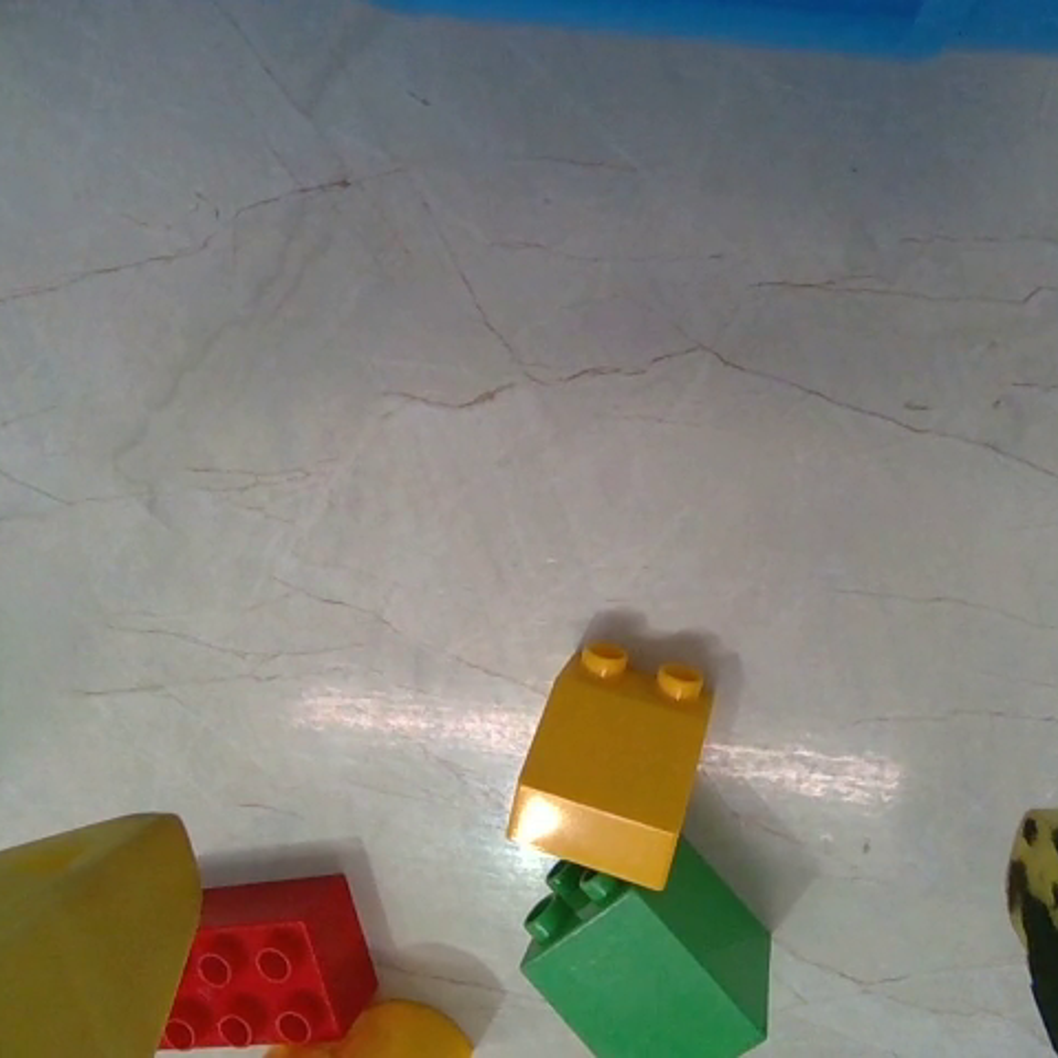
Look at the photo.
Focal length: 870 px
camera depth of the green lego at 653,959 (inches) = 6.4
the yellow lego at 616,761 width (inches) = 1.3
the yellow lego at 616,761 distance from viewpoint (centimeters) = 16.6
